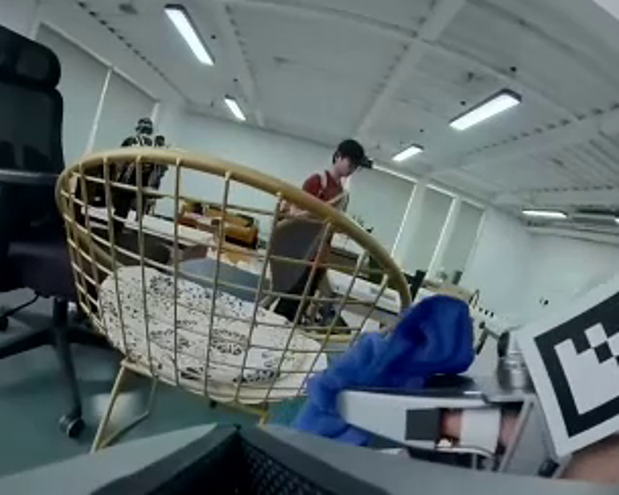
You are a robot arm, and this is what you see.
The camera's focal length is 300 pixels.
Judging by eye, the spot at (329, 74) is 3.7 metres from the camera.
The distance from the camera to the spot at (477, 41) is 2.3 metres.
In camera coordinates, the spot at (364, 132) has a depth of 4.9 metres.
The distance from the camera to the black high-backed office chair at (13, 153) is 0.6 metres.
The camera sees the spot at (37, 108) at a depth of 0.8 metres.
Seen from the camera, of the spot at (195, 15) and the spot at (398, 96) the further one is the spot at (398, 96).
Looking through the camera, the spot at (260, 31) is about 3.0 metres away.
